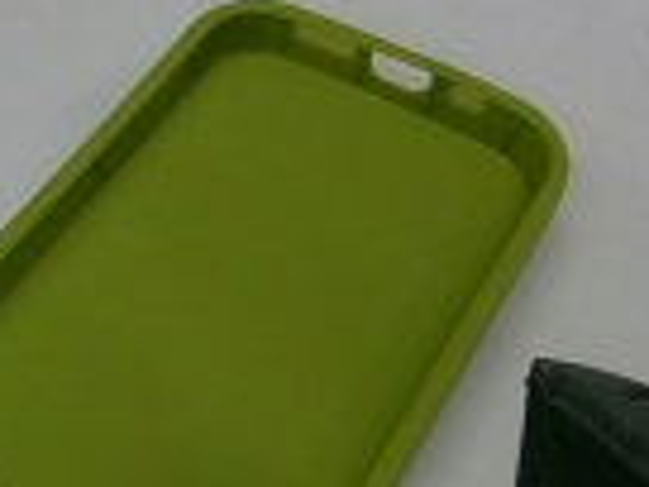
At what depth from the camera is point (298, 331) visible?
17.5cm

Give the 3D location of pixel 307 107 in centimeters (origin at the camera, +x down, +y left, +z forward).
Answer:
(-2.6, 0.4, 20.8)

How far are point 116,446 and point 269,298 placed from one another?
0.038 m

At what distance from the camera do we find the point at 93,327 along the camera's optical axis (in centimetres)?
17.0

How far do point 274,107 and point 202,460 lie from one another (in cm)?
7.8

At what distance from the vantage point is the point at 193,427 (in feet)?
0.528

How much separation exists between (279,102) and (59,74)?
4.5cm

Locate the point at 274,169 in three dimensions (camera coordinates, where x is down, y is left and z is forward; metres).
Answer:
(-0.013, 0.010, 0.197)

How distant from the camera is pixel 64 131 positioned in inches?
7.89

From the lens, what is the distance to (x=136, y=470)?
15.5 centimetres

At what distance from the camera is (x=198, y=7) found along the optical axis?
228 millimetres

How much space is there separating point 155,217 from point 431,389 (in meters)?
0.058

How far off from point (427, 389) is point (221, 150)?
0.061 m

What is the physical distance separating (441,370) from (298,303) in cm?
2.7

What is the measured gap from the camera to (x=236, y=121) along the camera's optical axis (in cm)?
20.3

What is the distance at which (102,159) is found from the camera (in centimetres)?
18.6

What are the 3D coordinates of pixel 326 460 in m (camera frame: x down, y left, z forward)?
(0.034, 0.000, 0.161)

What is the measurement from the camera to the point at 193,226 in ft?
0.609
